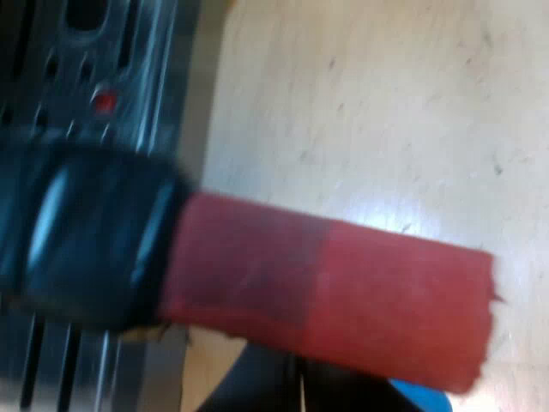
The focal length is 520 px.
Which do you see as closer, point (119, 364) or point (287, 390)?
point (287, 390)

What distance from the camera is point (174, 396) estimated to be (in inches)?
9.69

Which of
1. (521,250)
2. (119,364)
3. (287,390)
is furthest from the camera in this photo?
(521,250)

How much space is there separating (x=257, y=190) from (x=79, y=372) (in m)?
0.124

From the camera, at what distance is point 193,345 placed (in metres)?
0.259

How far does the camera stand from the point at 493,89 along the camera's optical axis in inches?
11.11

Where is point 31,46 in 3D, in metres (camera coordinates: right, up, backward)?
(-0.110, 0.076, -0.232)

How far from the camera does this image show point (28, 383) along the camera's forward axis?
206mm

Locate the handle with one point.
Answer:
(343, 297)

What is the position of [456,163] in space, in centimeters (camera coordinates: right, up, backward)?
(9.2, 2.9, -27.6)

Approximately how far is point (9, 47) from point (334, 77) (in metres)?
0.160

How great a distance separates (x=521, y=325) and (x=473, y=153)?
0.298 ft

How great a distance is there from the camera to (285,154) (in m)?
0.280

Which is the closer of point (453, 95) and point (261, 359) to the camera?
point (261, 359)

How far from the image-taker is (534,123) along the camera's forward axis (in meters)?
0.278

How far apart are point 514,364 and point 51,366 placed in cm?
21.0

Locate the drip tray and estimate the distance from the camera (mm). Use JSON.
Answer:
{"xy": [154, 76], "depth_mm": 228}

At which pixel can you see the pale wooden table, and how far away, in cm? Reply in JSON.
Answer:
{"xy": [387, 103], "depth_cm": 28.3}

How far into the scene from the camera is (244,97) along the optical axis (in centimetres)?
28.7

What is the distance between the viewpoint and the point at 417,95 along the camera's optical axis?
28.3 centimetres
